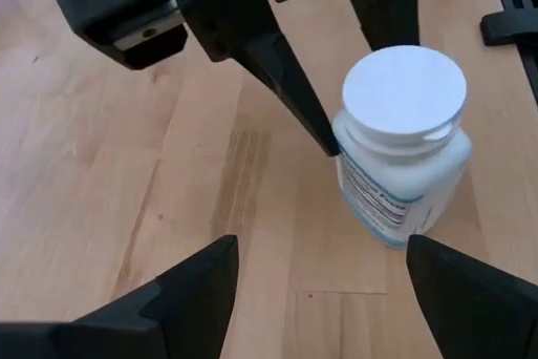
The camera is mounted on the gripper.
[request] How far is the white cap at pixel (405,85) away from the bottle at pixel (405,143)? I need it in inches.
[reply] approximately 0.7 inches
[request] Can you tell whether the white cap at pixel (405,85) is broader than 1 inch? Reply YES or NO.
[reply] YES
